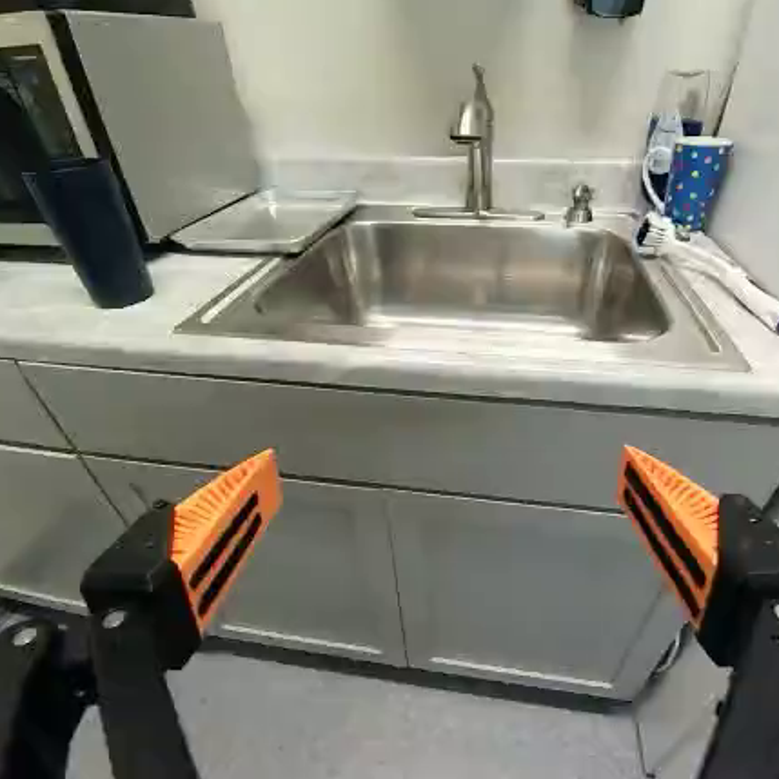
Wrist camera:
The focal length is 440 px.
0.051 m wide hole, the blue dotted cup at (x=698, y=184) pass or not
no
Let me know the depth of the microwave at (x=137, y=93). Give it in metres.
0.613 m
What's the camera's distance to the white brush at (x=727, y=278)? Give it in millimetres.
572 mm
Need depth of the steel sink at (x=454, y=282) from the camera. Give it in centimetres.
88.6 cm
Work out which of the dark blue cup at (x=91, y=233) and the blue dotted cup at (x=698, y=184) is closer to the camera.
the dark blue cup
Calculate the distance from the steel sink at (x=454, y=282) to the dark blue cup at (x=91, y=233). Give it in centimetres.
57.9 cm
